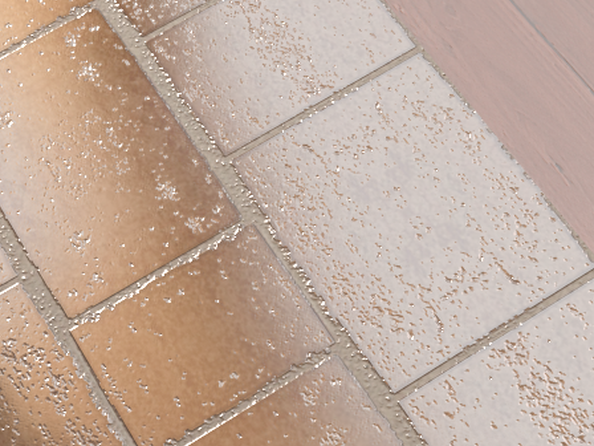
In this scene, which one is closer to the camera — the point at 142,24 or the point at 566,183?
the point at 566,183

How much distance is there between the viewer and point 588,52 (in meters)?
2.13

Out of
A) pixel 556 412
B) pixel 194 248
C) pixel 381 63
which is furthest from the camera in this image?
pixel 381 63

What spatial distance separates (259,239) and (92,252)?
0.29 meters

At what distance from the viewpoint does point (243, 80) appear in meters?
2.13

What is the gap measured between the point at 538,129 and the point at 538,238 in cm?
21

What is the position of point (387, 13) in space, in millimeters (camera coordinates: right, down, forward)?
(166, -383, 2184)

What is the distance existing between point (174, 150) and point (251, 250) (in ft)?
0.78

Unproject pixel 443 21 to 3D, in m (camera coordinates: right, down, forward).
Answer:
(0.27, -0.37, 2.17)

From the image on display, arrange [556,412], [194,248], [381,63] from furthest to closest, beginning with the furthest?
[381,63] > [194,248] > [556,412]

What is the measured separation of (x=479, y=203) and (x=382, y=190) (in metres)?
0.17

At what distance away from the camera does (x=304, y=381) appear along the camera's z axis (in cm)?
188

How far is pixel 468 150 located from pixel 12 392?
0.87 m

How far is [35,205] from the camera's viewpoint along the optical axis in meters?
2.04

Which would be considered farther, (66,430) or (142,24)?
(142,24)

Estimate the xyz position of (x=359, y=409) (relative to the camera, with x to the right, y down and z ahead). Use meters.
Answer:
(0.10, 0.30, 1.86)

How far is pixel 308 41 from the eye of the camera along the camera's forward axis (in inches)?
85.2

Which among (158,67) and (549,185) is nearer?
(549,185)

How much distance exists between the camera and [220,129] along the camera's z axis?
2.09 meters

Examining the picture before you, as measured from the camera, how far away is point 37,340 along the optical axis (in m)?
1.93

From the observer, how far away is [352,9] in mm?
2190

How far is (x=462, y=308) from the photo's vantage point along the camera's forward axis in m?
1.93

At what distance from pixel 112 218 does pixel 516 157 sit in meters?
0.71
